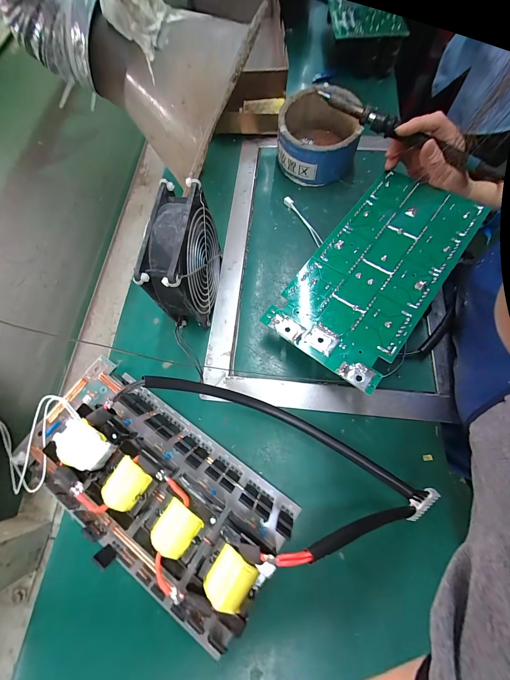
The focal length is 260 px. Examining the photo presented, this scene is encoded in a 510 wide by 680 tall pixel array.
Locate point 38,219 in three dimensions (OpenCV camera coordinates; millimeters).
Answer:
(-348, -194, 419)

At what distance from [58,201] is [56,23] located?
24.9 centimetres

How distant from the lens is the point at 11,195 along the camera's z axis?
0.438 meters

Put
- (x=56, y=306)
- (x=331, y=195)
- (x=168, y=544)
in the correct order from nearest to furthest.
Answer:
(x=168, y=544) → (x=56, y=306) → (x=331, y=195)

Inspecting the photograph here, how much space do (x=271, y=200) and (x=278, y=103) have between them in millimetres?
180

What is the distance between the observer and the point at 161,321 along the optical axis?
340mm

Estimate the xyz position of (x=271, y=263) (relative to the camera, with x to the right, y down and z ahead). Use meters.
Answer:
(0.024, -0.110, 0.374)

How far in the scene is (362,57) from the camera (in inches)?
18.88

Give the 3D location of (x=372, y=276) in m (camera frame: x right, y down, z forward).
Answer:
(0.136, -0.073, 0.302)

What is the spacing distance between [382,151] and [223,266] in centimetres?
33.9

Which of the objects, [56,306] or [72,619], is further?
[56,306]

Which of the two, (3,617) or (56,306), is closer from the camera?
(3,617)

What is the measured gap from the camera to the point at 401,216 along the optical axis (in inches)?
13.08

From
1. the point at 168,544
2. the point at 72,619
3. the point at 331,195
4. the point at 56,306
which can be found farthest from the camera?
the point at 331,195

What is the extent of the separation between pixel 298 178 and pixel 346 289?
0.774 feet

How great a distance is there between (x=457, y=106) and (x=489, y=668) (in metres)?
0.931

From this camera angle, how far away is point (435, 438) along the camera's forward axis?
28.2 cm

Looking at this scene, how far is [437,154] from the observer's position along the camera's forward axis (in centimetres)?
31.0

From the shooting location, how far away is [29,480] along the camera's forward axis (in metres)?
0.276

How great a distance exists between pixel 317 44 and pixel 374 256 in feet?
2.007

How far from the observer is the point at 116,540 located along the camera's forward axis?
25.8 centimetres

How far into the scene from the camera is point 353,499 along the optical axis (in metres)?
0.265

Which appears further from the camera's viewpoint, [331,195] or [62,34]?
[331,195]
